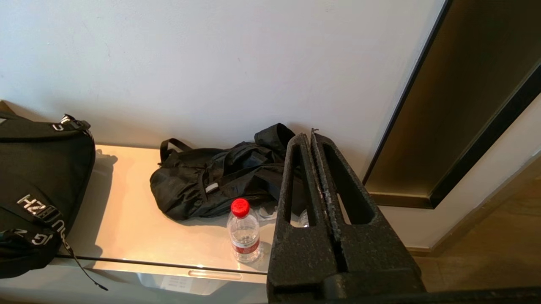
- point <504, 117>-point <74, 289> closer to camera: point <504, 117>
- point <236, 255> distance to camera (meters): 0.612
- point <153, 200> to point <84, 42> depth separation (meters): 0.128
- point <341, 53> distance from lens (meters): 0.586
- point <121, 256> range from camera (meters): 0.656
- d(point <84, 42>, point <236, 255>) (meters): 0.598
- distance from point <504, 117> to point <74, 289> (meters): 1.272
